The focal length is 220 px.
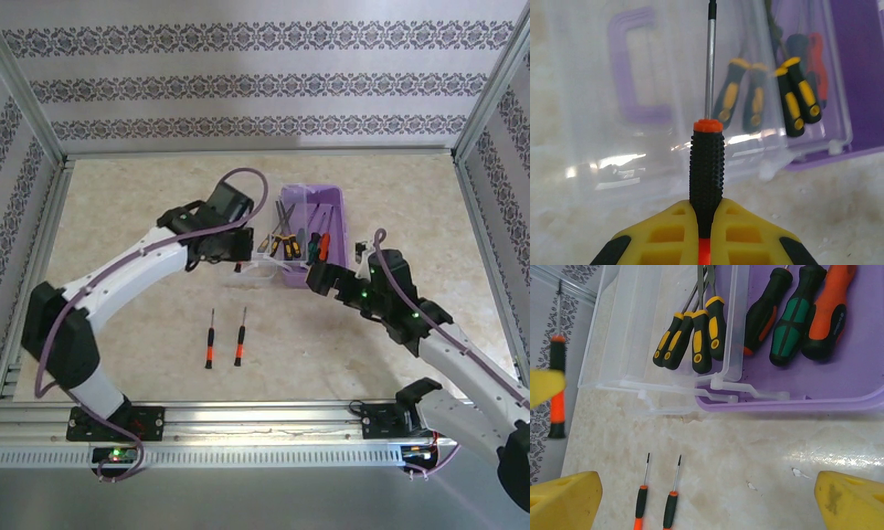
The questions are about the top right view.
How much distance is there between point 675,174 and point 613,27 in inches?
7.05

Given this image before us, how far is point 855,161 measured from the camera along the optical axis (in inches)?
11.89

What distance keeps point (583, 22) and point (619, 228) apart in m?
0.228

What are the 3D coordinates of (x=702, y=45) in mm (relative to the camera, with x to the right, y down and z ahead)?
(-1, -106, 261)

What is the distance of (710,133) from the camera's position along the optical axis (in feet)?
0.258

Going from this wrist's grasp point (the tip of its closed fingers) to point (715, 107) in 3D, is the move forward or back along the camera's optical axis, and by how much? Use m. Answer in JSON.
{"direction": "forward", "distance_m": 0.078}

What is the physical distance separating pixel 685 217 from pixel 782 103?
5.64 inches

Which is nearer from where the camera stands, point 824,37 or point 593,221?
point 593,221

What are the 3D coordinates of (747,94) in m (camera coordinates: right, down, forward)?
(0.036, -0.033, 0.177)

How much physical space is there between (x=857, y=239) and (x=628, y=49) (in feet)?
1.266

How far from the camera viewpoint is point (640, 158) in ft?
0.792

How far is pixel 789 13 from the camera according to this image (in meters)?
0.286

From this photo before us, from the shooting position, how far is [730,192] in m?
0.262

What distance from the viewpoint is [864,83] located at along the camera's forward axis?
0.836ft

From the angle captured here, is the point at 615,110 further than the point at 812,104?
Yes

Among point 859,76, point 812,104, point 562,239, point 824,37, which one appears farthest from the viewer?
point 824,37

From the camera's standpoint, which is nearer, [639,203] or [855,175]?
[639,203]

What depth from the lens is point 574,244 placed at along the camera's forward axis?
22.4 centimetres

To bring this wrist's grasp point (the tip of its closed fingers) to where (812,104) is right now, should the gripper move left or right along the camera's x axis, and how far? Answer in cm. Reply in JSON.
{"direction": "right", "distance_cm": 9.4}

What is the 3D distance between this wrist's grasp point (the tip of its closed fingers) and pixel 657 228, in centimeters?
2.8

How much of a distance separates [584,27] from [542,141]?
13.1cm

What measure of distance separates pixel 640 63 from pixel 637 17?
0.054m

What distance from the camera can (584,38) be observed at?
23.4 cm

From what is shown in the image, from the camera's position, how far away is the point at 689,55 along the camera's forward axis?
25.8 centimetres

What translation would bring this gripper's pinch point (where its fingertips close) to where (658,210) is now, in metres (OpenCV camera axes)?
(-0.050, 0.051, 0.150)

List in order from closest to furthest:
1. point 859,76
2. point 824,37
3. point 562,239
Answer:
1. point 562,239
2. point 859,76
3. point 824,37

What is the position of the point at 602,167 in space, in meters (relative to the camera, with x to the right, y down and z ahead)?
(-0.108, 0.036, 0.233)
